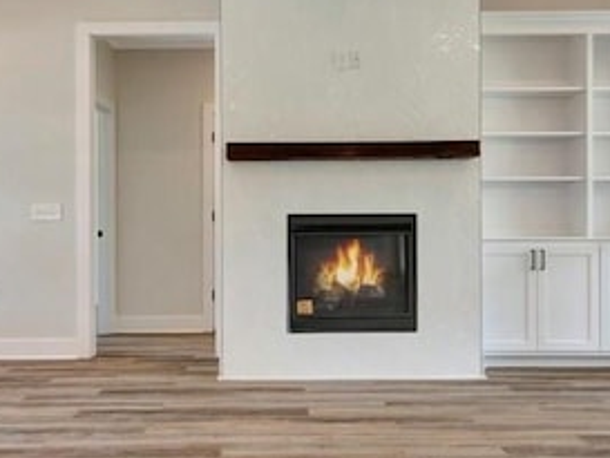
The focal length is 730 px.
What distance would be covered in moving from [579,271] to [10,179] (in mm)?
3897

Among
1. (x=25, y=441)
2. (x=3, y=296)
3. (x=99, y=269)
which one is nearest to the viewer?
(x=25, y=441)

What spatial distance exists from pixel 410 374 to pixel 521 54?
2357 millimetres

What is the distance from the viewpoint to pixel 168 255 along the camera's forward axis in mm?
6571

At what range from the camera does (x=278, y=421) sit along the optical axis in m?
3.52

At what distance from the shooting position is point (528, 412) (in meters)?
3.73

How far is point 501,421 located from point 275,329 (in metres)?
1.43

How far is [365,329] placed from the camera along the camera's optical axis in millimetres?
4412

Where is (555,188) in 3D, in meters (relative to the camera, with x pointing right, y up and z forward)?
(1.72, 0.28, 5.13)

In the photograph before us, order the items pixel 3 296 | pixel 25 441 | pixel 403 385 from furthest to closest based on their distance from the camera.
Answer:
pixel 3 296 → pixel 403 385 → pixel 25 441

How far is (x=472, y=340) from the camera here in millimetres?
4437

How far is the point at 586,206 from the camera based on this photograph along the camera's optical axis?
192 inches

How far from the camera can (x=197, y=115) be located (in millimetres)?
6582

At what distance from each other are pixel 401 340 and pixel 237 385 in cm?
101

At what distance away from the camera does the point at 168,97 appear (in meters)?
6.57

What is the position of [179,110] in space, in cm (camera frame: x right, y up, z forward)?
(-115, 108, 657)

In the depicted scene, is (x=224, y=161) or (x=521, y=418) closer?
(x=521, y=418)

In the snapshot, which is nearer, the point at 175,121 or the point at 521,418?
the point at 521,418

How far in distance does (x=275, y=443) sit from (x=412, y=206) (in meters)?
1.82

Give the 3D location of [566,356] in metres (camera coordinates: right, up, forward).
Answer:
(1.69, -0.83, 4.83)

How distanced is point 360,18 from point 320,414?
2.31m

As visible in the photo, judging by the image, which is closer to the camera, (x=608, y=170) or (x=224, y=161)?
(x=224, y=161)

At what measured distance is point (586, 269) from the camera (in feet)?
15.6
